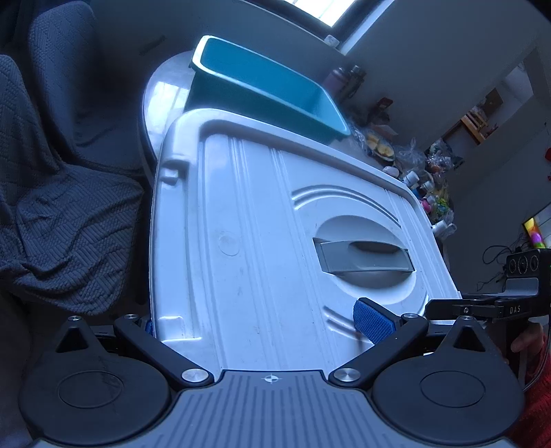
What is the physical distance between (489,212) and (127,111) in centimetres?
256.2

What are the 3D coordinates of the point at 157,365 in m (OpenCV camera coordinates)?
(-0.035, 0.038, 0.066)

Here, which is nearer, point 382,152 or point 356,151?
point 356,151

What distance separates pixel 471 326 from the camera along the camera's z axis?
0.07 metres

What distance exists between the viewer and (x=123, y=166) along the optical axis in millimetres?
682

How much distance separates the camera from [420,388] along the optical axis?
5.1 cm

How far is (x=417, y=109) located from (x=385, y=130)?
1.059 ft

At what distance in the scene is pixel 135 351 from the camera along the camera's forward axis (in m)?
0.07

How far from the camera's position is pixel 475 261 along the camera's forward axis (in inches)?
67.49

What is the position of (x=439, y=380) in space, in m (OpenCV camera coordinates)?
(0.045, 0.039, 0.052)

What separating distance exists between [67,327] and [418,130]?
1634 millimetres

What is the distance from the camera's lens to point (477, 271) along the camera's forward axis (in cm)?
168.1

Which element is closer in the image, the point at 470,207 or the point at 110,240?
the point at 110,240

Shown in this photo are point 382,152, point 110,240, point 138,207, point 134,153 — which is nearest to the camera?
point 110,240

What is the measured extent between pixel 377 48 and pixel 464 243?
1.78 meters

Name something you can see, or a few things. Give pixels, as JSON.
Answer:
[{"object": "white plastic lid", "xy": [262, 223]}, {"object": "grey recessed handle", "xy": [365, 256]}, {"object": "teal bin", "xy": [262, 89]}, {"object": "red sleeve", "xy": [538, 405]}]

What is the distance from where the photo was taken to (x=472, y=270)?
1.72 m

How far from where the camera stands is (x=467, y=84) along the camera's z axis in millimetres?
964
